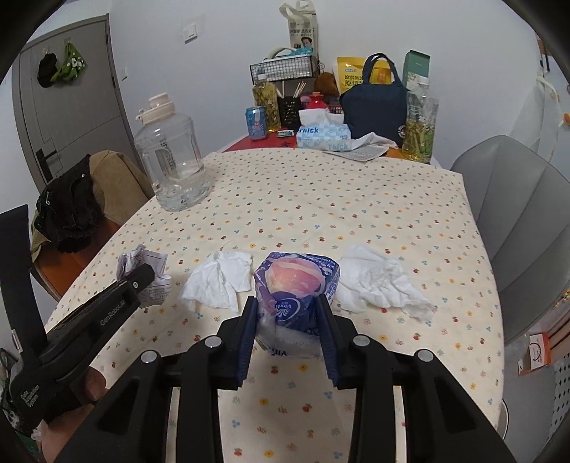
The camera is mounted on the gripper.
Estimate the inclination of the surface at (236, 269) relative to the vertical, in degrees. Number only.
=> 72
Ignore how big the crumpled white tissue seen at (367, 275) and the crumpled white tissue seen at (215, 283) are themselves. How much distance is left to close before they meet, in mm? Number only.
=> 94
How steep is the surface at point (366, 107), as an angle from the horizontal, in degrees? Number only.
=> 82
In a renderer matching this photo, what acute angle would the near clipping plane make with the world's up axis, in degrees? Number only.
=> 40
